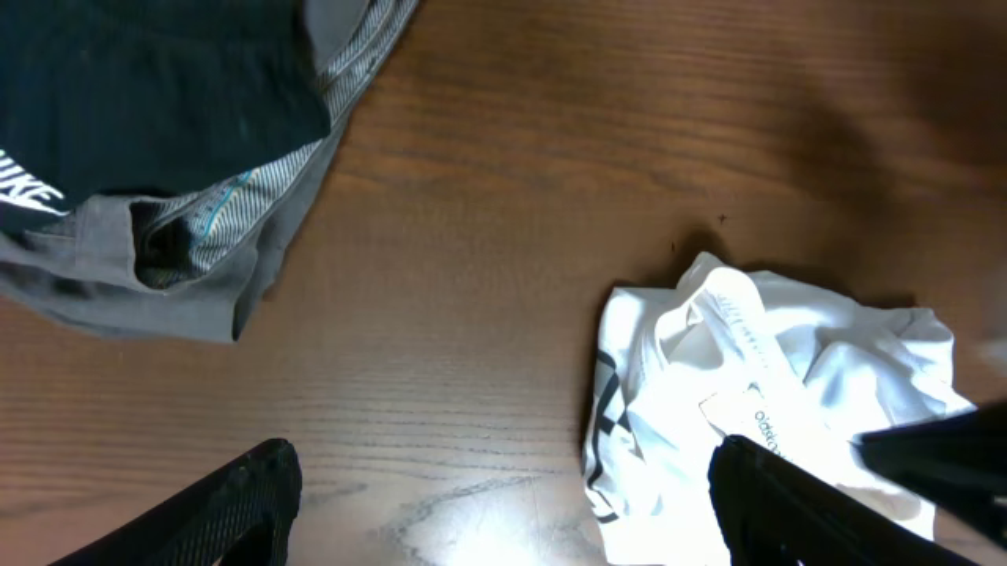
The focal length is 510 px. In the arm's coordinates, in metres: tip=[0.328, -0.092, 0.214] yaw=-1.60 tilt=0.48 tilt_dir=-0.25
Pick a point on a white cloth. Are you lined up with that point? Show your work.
White cloth: at (746, 354)
Spot straight below the gripper: (463, 341)
Offset right in the image ≈ 0.147 m
Offset up in the image ≈ 0.000 m
Image right, in the arm's axes = (cos(yaw), sin(yaw)) = (cos(-1.60), sin(-1.60)) = (-0.029, -1.000)
Image up, in the arm's axes = (-sin(yaw), cos(yaw)) = (1.000, -0.029)
Move = offset right * image right + offset up * image up = 0.147 * (-0.029, -1.000) + 0.000 * (1.000, -0.029) = (-0.004, -0.147) m
Goal = tip + move = (0.328, -0.092) + (-0.004, -0.147) = (0.324, -0.239) m
Distance to move = sqrt((-0.004)^2 + (-0.147)^2) = 0.147 m
Lined up (within 0.02 m)? 0.147 >= 0.02, so no
